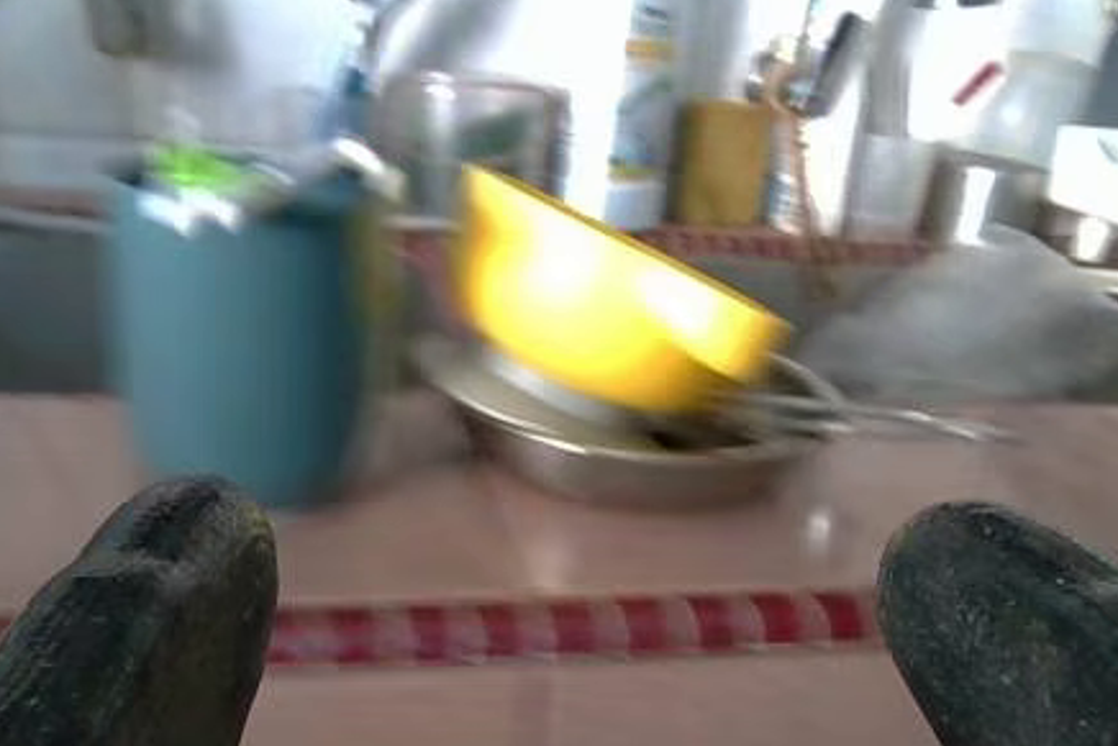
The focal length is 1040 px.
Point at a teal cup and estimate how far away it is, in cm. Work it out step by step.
Location: (250, 326)
Edge pixels: (114, 342), (378, 338)
Apparent span = √((378 − 114)² + (342 − 338)²) = 264 px
Actual span ≈ 7.2 cm
Distance from the camera = focal length × actual span / apparent span = 1040 × 7.2 / 264 = 28.4 cm
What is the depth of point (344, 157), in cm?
29.9
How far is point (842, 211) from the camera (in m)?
0.769
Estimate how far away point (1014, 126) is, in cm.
77.5
